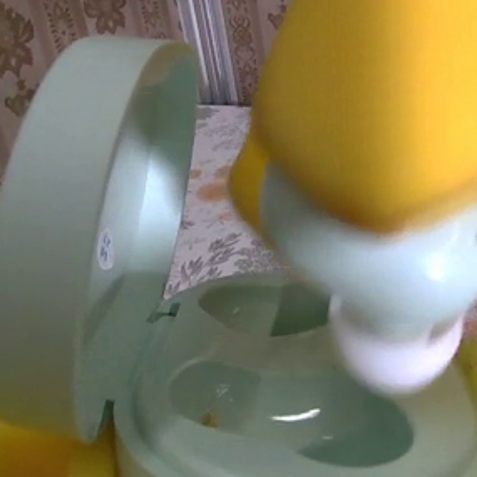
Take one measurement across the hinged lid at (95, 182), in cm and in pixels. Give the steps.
Real size ~ 4.0 cm
Endpoints: (40, 429), (128, 39)
Apparent size = sqrt((128 - 40)**2 + (429 - 39)**2) = 400 px
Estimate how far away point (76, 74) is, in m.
0.06
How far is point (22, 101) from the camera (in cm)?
64.6
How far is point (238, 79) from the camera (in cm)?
89.7
